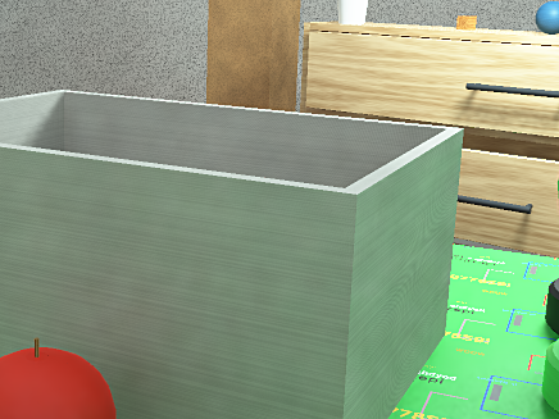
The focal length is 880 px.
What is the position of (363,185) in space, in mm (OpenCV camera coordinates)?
(45, -13, 477)

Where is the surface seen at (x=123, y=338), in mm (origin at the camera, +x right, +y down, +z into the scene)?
(-95, 79, 535)

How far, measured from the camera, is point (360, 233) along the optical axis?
18.52 inches

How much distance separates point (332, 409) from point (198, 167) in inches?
13.35

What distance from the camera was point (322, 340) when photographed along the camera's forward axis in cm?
48.1

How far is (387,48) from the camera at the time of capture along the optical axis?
1.615m

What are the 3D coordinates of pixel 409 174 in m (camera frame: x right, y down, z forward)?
(0.080, -0.021, 0.550)

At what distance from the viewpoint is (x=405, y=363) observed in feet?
2.002

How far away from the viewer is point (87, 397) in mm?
455

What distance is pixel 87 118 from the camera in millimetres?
812

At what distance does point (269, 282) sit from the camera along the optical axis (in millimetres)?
486

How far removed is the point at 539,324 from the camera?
0.761m

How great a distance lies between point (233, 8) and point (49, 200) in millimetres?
1539

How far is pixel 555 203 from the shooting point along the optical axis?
4.482 ft
